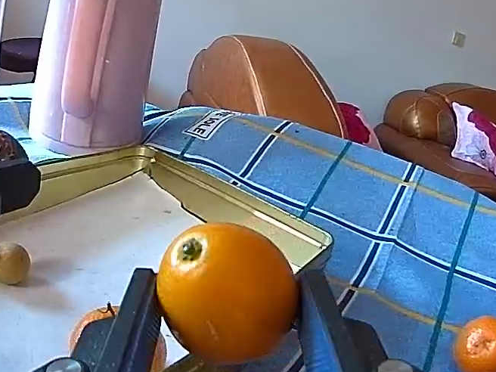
If a tool sweeps the orange at (225,284) rightward in the camera image, does the orange at (225,284) get closer to the pink kettle?
No

Applying a synthetic depth-of-field filter focused right near the lens, which would lose less detail, the orange at (225,284) or the small yellowish-brown fruit at (7,261)?
The orange

Should a planner that only sees the right half of the picture be able to grasp the pink kettle?
No

If this photo were mirrored top-to-bottom, would the orange at (225,284) appear on the left or right of the small yellowish-brown fruit at (7,261)?
Right

Sweeping your gaze up the frame from its lower edge, which would you notice first, the orange at (225,284) or the pink kettle?
The orange

Which way, right or left, should you tell someone standing in front of the camera and facing it to turn so the small yellowish-brown fruit at (7,261) is straight ahead?
Right

